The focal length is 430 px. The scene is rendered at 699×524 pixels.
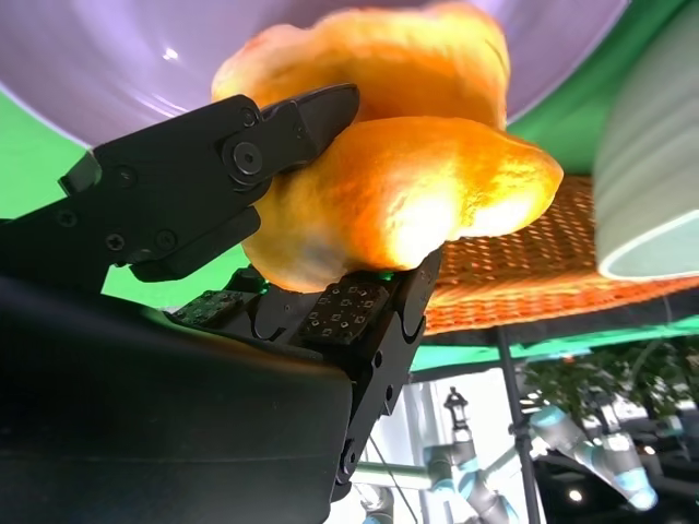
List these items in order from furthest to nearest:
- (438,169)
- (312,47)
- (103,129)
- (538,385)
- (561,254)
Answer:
(538,385) → (561,254) → (103,129) → (312,47) → (438,169)

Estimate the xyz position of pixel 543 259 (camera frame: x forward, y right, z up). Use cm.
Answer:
(26.5, 11.8, 0.1)

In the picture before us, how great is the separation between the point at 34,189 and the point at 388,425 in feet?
6.192

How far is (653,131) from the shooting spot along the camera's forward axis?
0.149 metres

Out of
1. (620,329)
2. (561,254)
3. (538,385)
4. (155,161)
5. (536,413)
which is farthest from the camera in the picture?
(538,385)

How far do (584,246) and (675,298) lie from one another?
3.162 ft

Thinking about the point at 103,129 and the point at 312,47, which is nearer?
the point at 312,47

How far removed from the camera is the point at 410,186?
0.091 m

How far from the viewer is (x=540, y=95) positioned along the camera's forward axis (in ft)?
0.579

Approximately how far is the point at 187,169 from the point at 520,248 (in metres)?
0.242

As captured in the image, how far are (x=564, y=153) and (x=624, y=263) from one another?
3.60 inches

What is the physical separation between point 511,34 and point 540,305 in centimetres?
30.5

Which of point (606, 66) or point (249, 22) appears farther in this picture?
point (606, 66)

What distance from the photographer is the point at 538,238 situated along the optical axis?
277 millimetres

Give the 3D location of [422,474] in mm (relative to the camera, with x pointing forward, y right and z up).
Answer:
(1381, 220, -700)

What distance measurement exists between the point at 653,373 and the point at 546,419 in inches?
136.96

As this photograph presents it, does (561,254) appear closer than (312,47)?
No

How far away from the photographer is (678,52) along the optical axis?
0.490 ft

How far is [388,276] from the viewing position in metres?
0.107

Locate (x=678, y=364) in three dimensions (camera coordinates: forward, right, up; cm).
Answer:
(411.0, 317.5, -101.3)

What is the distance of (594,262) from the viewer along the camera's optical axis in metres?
0.262

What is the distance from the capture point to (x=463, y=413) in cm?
149.7

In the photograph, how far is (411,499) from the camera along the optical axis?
166.7 cm
